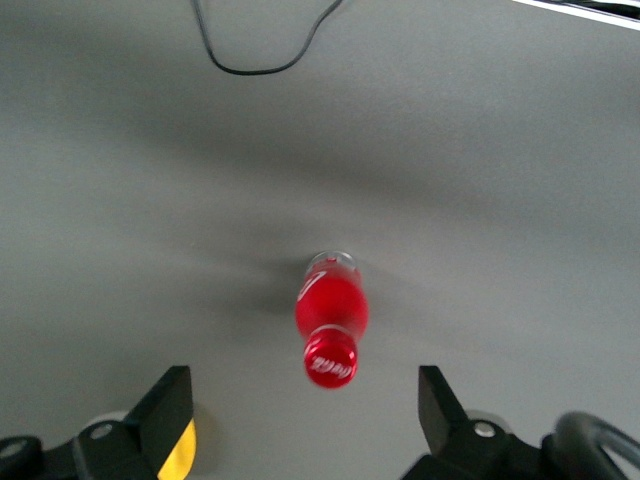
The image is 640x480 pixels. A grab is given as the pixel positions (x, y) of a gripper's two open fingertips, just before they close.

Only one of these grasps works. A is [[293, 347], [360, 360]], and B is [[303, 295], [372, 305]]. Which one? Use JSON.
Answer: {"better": "A", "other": "slips"}

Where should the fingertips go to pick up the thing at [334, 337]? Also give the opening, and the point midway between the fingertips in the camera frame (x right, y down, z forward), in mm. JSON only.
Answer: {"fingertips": [[288, 341], [372, 341]], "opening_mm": 48, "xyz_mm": [3, 58, 222]}

